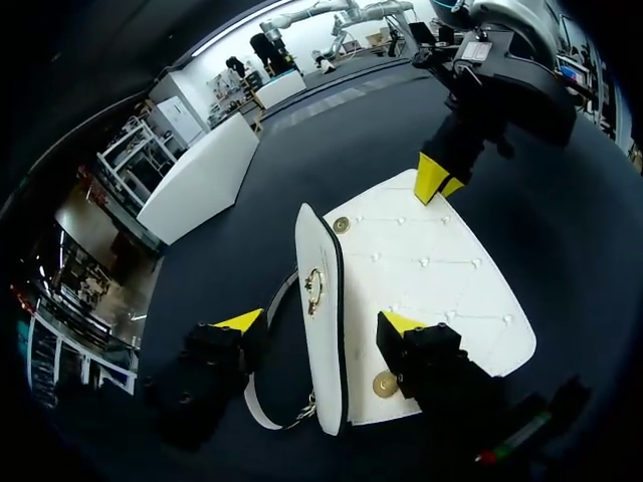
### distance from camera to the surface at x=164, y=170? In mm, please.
2926 millimetres

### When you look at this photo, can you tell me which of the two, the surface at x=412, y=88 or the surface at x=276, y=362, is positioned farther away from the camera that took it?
the surface at x=412, y=88

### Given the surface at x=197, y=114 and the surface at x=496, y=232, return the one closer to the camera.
the surface at x=496, y=232

